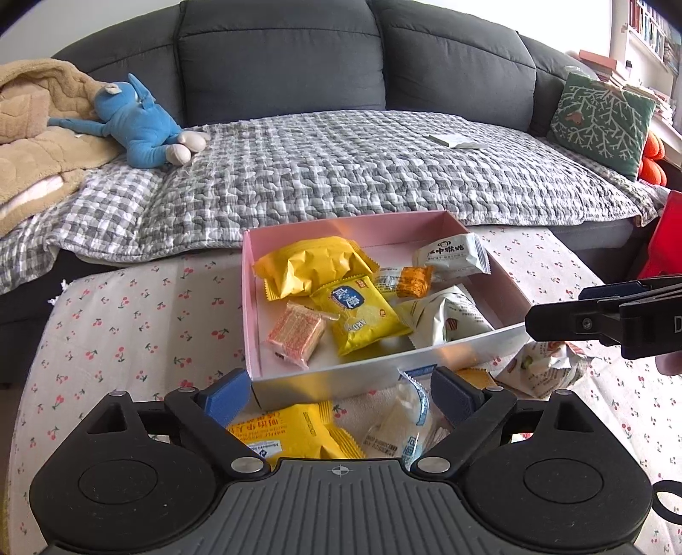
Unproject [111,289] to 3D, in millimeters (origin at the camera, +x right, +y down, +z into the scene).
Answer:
(-287, -7, 323)

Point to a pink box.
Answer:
(251, 299)

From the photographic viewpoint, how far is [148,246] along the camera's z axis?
356 millimetres

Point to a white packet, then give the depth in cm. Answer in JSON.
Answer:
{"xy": [458, 140], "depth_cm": 52.9}

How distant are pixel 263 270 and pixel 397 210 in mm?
201

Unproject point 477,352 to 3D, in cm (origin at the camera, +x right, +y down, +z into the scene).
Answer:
(11.4, 4.8, 24.7)

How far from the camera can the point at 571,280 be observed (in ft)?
1.207

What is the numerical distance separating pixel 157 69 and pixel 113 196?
501mm

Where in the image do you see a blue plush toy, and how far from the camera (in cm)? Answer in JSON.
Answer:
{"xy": [141, 124], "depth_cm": 48.7}

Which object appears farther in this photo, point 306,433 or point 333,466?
point 306,433

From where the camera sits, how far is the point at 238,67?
629 millimetres

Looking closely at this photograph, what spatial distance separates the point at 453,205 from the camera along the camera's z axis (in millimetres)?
422

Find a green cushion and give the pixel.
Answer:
[601,117]

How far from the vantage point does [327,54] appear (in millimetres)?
677

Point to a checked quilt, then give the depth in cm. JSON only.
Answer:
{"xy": [362, 170], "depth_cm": 43.0}

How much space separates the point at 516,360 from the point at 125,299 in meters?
0.417

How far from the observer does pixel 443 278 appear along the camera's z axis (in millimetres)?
325

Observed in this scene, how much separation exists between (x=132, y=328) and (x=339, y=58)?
0.815 m

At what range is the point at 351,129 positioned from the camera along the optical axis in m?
0.611

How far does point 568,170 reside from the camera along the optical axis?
0.556m

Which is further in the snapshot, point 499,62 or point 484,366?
point 499,62

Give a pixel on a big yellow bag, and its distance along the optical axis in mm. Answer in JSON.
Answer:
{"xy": [311, 264], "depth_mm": 304}

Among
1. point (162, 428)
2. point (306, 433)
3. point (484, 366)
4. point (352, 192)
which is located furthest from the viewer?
point (352, 192)
